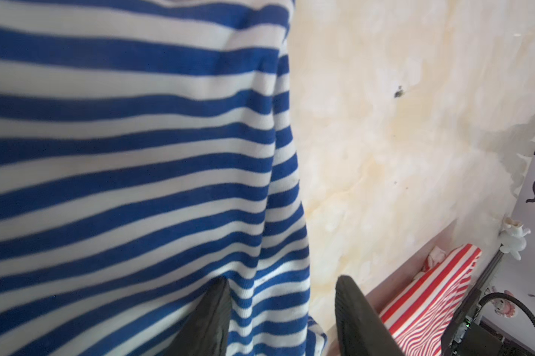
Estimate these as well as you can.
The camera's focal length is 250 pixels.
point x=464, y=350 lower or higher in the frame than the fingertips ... Lower.
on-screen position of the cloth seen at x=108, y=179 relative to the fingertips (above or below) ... Above.
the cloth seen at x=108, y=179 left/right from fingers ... Left 0.04 meters.
